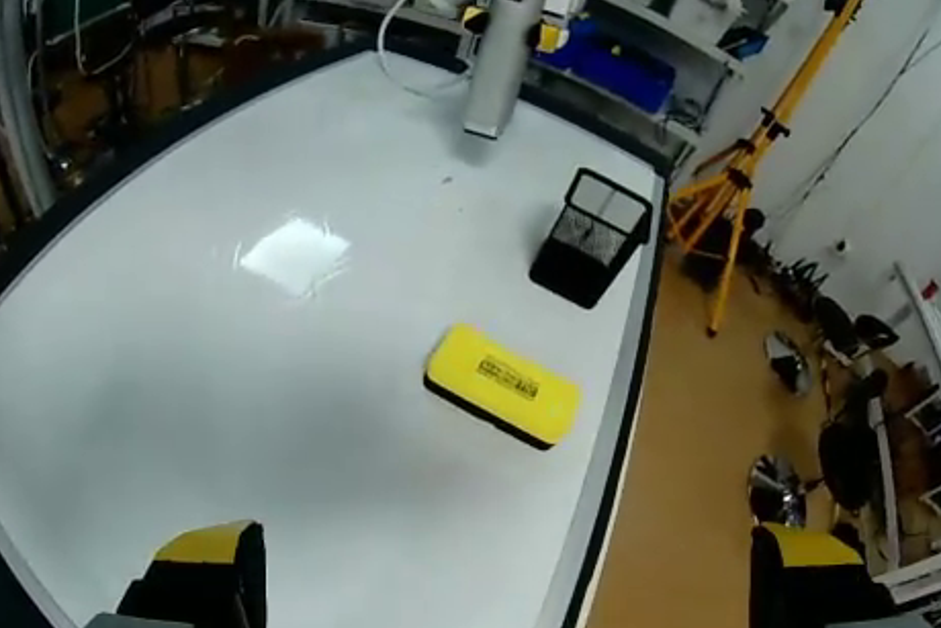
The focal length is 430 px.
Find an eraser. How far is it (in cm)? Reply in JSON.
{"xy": [502, 385], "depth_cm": 30.7}
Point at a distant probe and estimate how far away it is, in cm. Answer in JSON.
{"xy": [494, 50], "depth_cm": 33.8}
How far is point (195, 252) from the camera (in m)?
0.308
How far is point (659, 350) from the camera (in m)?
1.581
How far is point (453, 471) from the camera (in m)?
0.284
